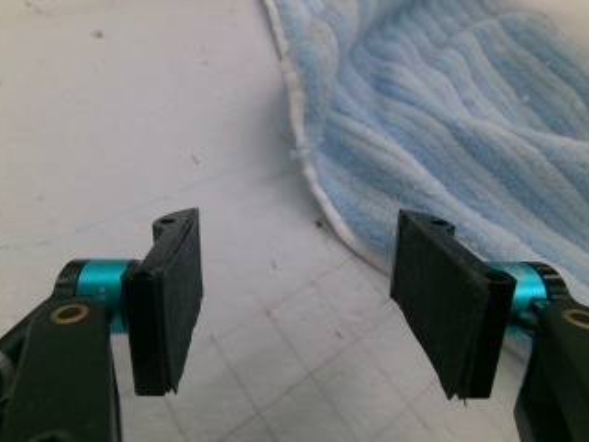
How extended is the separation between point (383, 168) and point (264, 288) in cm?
7.7

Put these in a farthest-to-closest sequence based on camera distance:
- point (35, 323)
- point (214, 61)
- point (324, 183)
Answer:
point (214, 61) > point (324, 183) > point (35, 323)

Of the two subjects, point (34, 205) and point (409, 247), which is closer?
point (409, 247)

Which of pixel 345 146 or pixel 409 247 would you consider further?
pixel 345 146

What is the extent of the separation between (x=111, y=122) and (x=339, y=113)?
0.337 ft

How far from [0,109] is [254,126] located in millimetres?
107

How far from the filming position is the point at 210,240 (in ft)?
0.464

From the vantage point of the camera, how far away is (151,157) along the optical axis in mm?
158

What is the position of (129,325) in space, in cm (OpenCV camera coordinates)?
(-3.0, 1.9, 7.1)

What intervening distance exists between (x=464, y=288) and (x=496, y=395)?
77mm

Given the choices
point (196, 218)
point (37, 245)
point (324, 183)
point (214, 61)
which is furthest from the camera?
point (214, 61)

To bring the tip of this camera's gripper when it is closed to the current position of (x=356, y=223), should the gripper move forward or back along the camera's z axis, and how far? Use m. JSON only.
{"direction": "forward", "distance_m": 0.046}

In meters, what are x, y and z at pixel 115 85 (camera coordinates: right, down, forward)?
(-0.084, -0.063, 0.179)

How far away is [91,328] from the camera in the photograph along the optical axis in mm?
60

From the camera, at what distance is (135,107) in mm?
173

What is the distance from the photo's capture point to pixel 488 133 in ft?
0.620

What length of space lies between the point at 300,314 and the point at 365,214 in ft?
0.173

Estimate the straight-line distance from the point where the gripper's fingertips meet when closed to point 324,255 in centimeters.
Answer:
3.8

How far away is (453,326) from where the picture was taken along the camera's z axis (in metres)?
0.079

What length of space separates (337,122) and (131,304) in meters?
0.139

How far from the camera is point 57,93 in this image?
16.8 centimetres

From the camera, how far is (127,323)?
2.80 inches

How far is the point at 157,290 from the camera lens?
6.9 cm

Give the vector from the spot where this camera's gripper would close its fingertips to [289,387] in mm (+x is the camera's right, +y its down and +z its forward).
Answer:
(-1, 41, 3)

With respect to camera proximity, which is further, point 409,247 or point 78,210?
point 78,210

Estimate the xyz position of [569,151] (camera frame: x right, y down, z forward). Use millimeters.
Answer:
(120, -30, 185)

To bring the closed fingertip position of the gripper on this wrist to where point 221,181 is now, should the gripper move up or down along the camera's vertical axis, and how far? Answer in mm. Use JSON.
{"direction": "up", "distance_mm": 23}
